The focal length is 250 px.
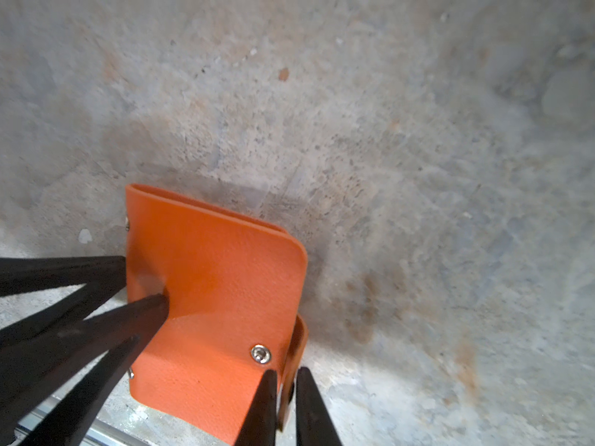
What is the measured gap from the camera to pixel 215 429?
11.3 centimetres

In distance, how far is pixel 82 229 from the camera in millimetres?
118

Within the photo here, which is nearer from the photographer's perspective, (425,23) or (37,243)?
(425,23)

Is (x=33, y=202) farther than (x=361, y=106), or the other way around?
(x=33, y=202)

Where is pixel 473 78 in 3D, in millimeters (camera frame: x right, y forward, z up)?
(51, 79, 39)

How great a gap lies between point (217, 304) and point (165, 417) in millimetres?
106

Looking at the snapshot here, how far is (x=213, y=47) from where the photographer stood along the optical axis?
89mm

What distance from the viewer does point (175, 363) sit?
107 millimetres

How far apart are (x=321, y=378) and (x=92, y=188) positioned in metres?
0.135

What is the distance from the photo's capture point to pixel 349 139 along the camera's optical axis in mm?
89

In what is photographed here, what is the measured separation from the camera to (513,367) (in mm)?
98

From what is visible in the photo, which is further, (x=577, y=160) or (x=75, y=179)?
(x=75, y=179)

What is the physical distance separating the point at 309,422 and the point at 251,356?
41 millimetres

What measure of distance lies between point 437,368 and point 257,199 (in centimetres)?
9.8

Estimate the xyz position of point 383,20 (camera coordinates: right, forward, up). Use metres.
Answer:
(0.025, 0.079, 0.055)

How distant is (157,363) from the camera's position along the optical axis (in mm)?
110

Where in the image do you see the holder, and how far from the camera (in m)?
[216, 294], 0.095 m

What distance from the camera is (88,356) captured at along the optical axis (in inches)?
2.74
